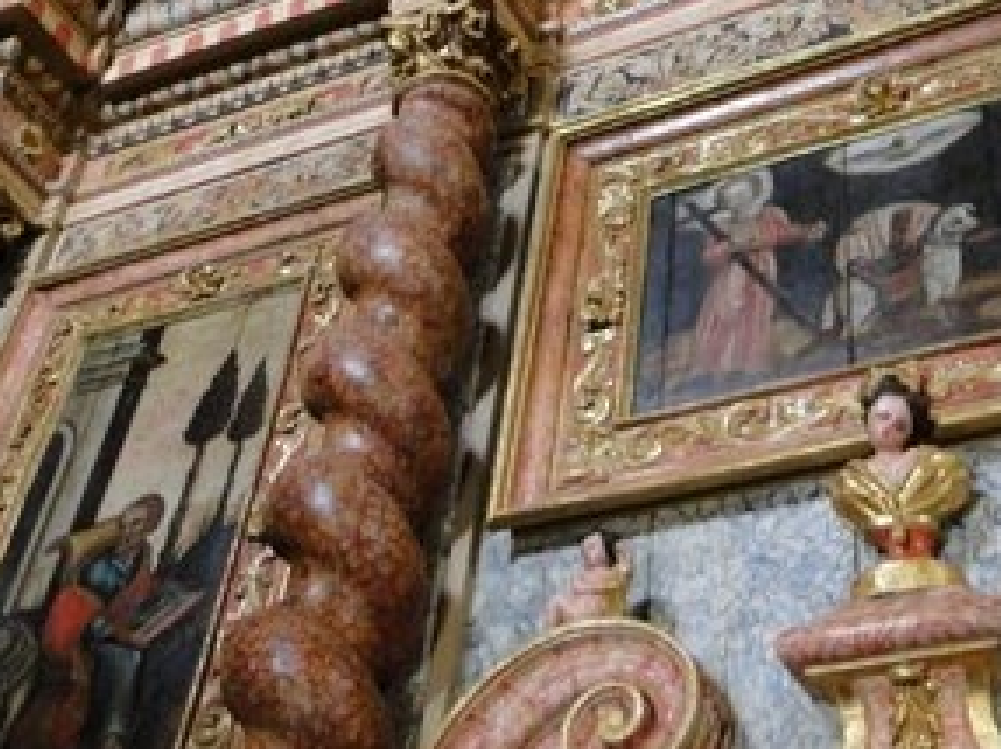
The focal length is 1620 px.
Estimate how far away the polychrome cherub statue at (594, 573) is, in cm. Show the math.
Edges: (589, 533), (589, 620)
True size: about 20.8 cm
Apparent size = 620 - 533 = 87 px
Distance = focal length * true size / apparent size = 1620 * 20.8 / 87 = 387.3 cm
